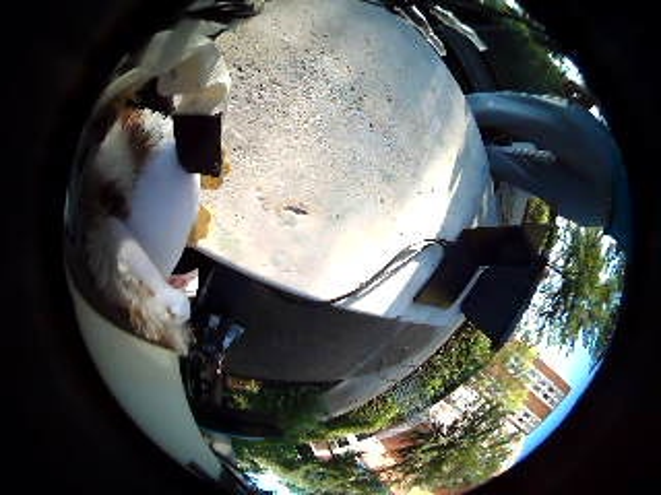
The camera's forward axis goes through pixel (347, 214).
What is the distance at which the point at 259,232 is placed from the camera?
0.624 feet

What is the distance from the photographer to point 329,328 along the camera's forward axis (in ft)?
3.37

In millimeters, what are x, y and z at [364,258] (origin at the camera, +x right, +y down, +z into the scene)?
(31, 54, 271)

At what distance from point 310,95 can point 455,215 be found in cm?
39.5

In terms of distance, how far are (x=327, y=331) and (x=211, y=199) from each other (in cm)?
118.6

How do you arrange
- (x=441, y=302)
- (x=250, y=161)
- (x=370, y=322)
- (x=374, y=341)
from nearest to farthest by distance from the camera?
(x=250, y=161)
(x=441, y=302)
(x=370, y=322)
(x=374, y=341)

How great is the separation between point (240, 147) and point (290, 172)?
6.8 cm

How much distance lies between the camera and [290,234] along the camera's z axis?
0.681 feet

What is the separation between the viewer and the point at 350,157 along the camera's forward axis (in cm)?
20.0

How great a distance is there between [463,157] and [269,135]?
0.41m

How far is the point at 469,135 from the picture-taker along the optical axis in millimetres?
291

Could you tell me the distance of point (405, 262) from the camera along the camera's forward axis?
0.32 metres

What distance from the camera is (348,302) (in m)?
0.30

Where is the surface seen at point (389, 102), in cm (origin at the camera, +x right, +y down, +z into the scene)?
(6.4, -19.1, 19.0)

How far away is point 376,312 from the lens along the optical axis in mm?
358

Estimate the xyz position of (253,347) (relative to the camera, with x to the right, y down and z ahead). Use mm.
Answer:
(-676, 859, 828)

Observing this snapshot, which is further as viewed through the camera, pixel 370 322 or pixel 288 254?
pixel 370 322

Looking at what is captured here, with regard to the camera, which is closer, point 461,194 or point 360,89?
point 360,89

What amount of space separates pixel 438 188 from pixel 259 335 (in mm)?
1226

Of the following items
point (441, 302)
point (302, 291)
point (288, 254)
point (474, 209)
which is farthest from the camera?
point (441, 302)

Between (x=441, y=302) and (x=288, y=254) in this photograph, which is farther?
(x=441, y=302)

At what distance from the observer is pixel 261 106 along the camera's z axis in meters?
0.14

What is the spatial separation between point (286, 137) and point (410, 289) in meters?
0.42
